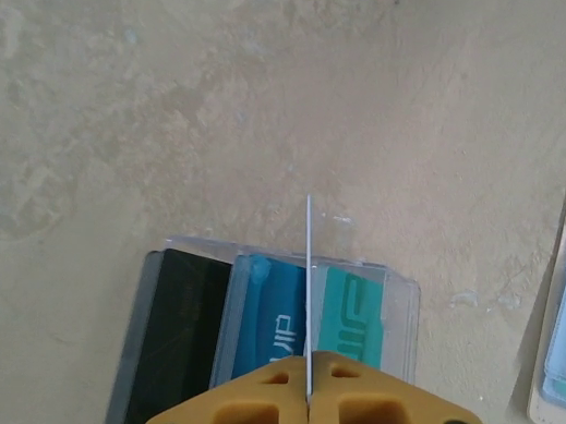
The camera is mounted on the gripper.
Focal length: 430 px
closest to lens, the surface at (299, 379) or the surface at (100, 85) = The surface at (299, 379).
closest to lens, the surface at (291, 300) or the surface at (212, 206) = The surface at (291, 300).
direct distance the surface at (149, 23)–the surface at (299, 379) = 12.6 in.
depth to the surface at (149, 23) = 12.8 in.
